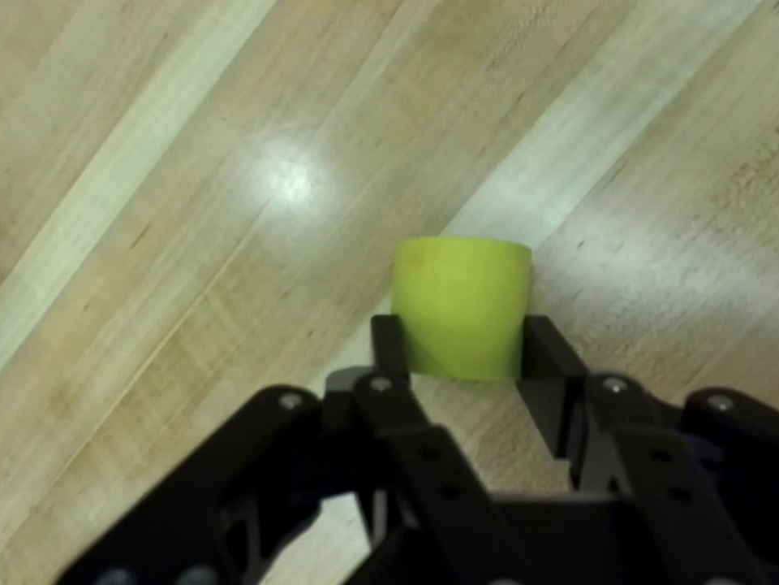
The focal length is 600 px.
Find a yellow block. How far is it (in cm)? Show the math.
Position in the image: (462, 275)
Endpoints: (455, 377), (465, 238)
Size in the image = √((465 - 455)² + (377 - 238)²) = 139 px
Actual size ≈ 3.6 cm
Depth = focal length × actual size / size in the image = 600 × 3.6 / 139 = 15.5 cm
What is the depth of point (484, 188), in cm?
18.8
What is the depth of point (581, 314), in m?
0.175
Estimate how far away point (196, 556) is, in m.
0.081
